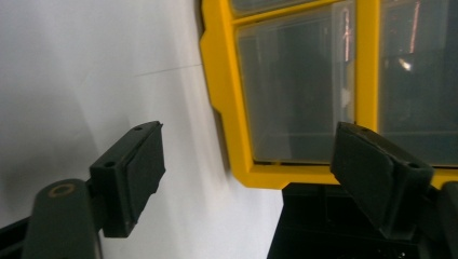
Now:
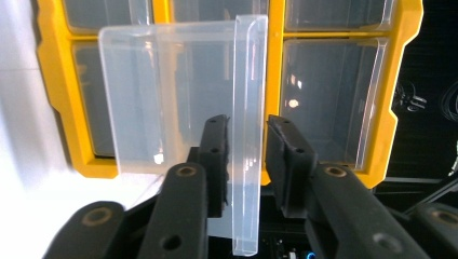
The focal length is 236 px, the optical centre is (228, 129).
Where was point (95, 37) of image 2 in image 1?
[265, 14]
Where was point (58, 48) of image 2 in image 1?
[224, 35]
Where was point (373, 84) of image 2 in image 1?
out of view
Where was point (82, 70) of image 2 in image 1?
[245, 60]
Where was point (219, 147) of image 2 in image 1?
on the gripper
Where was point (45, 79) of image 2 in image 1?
[207, 75]
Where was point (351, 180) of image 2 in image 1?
on the gripper
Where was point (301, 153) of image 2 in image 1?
on the gripper
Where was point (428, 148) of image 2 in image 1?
out of view
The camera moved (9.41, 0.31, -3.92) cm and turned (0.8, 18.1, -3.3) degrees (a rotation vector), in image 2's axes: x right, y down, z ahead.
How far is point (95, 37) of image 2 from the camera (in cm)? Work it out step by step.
In image 1: (265, 14)
Lens distortion: small
With the camera's turn undone = (265, 14) rotated by (-0.8, -18.1, 3.3) degrees = (196, 19)
Shift in x = 196 − 95 = 101 px
Pixels from centre = 196 − 228 = -32 px
Depth = (focal length × move right − pixels from centre × move ahead) / shift = (236 × 9.41 − (-32) × (-3.92)) / 101 = (2220.76 − 125.44) / 101 = 2095.32 / 101 = 20.7 cm
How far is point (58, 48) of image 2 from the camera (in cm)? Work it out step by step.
In image 1: (224, 35)
Lens distortion: small
With the camera's turn undone = (224, 35) rotated by (-0.8, -18.1, 3.3) degrees = (152, 32)
Shift in x = 152 − 58 = 94 px
Pixels from centre = 152 − 228 = -76 px
Depth = (focal length × move right − pixels from centre × move ahead) / shift = (236 × 9.41 − (-76) × (-3.92)) / 94 = (2220.76 − 297.92) / 94 = 1922.84 / 94 = 20.5 cm
